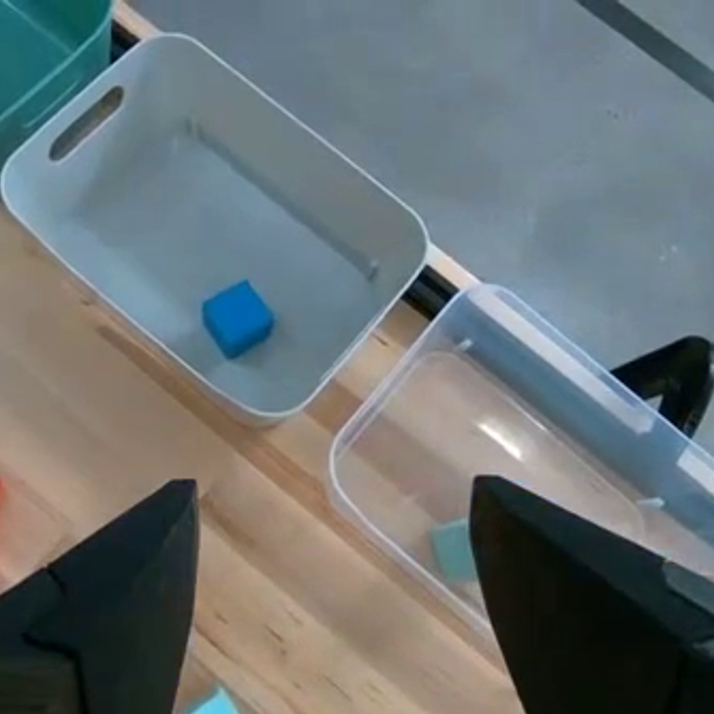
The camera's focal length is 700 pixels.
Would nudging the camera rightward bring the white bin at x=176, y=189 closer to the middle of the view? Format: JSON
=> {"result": "no"}
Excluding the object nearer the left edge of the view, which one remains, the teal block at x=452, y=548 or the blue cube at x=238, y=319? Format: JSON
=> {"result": "the teal block"}
